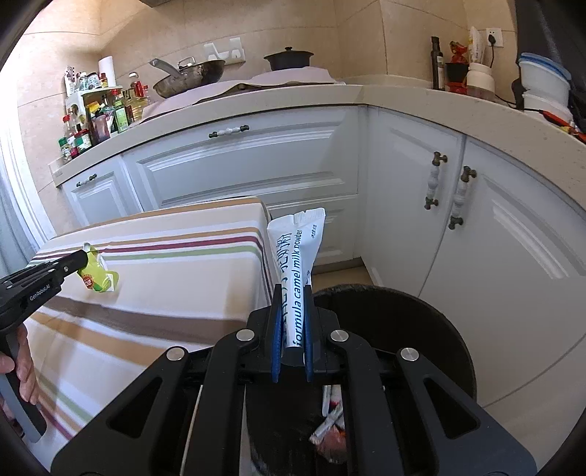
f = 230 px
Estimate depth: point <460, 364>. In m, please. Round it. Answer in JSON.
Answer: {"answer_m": 0.18}
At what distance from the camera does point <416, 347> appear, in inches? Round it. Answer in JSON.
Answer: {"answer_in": 10}
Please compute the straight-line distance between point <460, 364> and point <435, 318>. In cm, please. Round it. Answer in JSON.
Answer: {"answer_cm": 7}
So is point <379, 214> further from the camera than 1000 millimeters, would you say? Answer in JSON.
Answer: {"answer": false}
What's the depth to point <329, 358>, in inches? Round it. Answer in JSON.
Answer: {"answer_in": 3}
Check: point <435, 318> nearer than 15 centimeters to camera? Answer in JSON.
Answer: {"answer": false}
